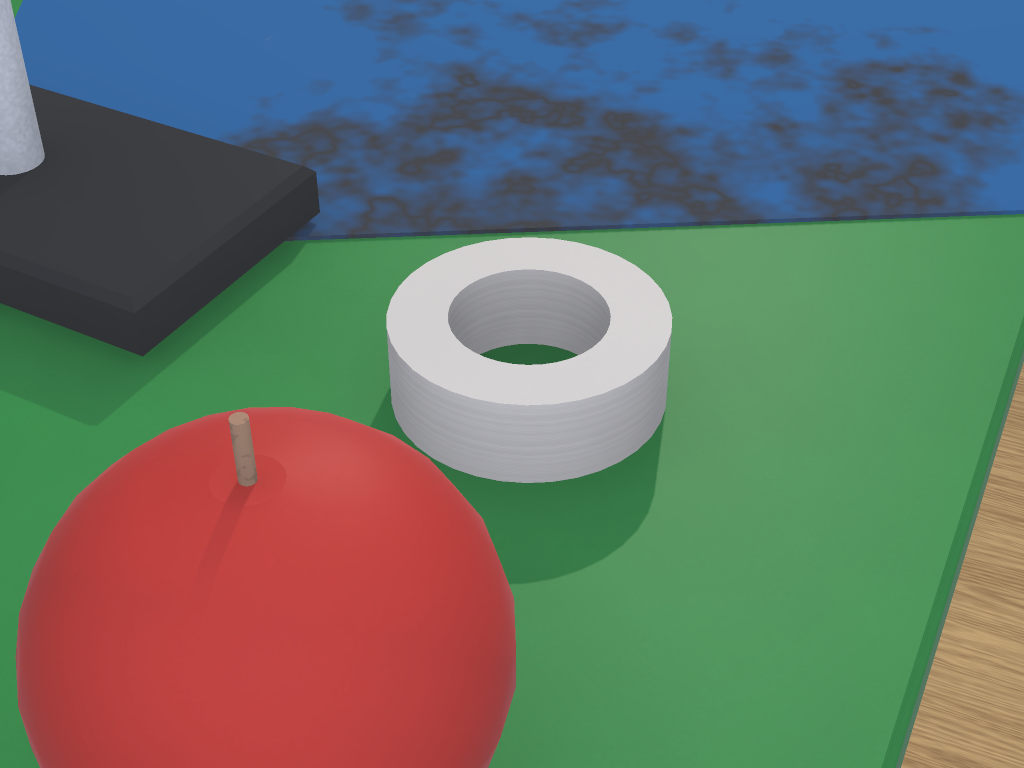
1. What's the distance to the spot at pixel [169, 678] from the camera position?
Around 17.9 centimetres.
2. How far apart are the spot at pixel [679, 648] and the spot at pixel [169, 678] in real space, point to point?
Around 10.2 centimetres.
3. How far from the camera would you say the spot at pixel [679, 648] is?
Around 25.4 centimetres.
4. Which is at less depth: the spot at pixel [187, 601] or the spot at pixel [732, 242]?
The spot at pixel [187, 601].
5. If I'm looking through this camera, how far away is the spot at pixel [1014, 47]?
Around 42.8 centimetres.
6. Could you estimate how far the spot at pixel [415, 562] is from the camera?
Around 19.1 centimetres.
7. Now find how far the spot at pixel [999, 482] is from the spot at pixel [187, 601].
Around 146.8 centimetres.
